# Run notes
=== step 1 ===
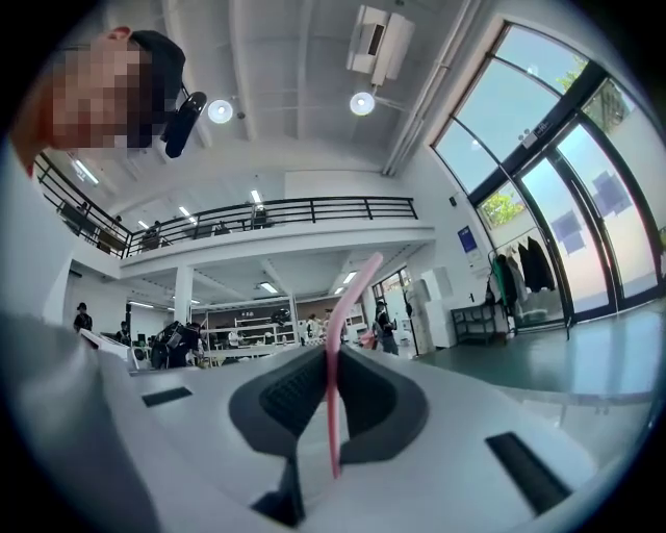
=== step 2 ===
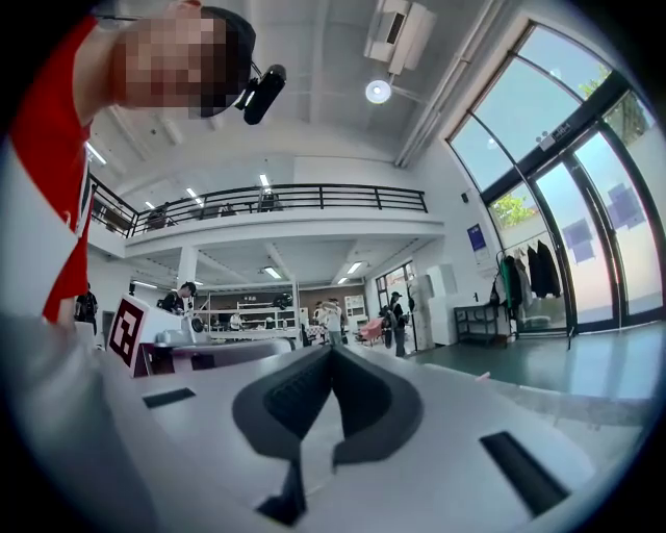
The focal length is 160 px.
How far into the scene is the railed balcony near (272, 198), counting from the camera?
3.17 metres.
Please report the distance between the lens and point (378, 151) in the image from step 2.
3.90 metres.
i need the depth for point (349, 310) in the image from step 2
6.48 metres.
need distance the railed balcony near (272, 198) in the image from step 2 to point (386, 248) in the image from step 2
3.37 metres.
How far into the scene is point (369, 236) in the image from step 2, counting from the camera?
3.03 metres.
